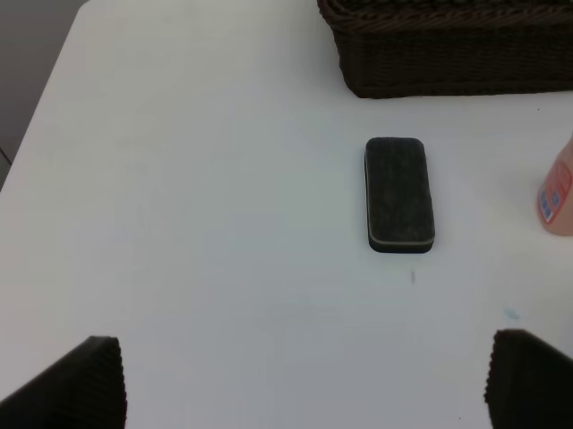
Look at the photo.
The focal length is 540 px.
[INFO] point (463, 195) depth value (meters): 0.456
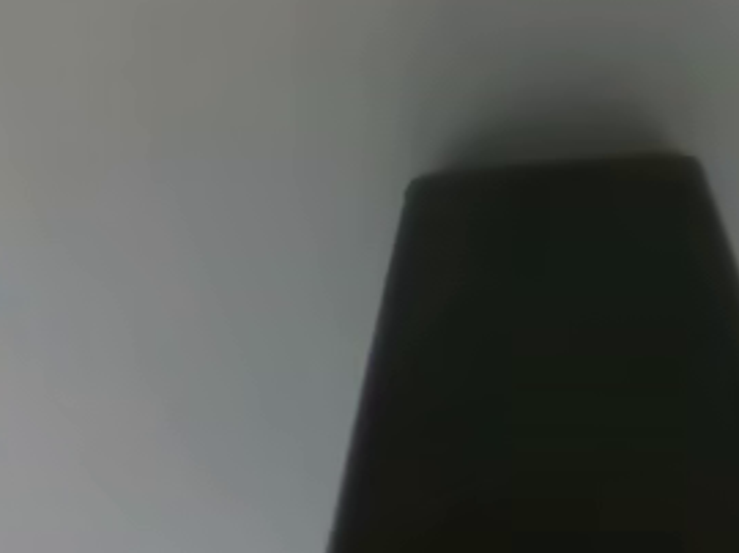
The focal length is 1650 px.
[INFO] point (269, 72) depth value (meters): 0.182
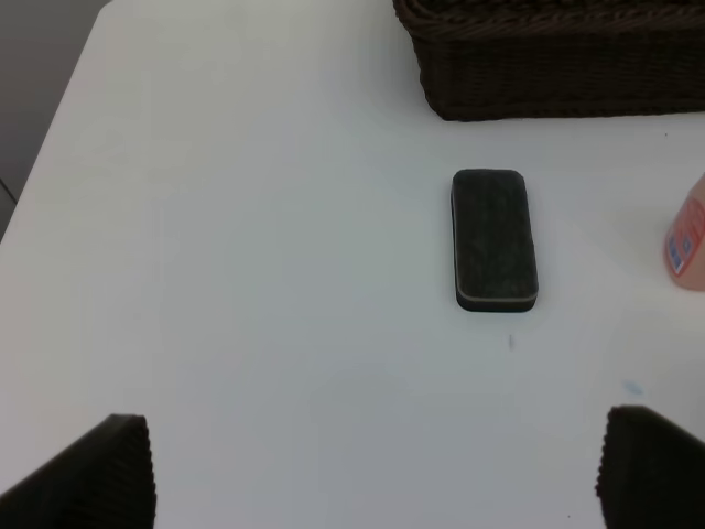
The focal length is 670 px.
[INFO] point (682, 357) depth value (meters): 0.404
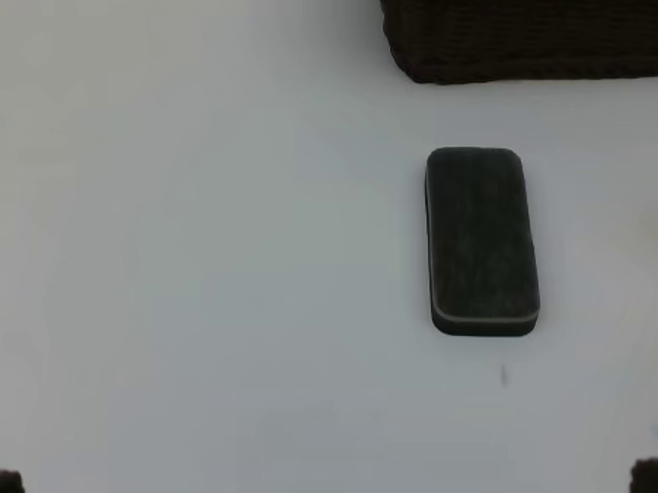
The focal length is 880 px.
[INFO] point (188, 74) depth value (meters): 0.535
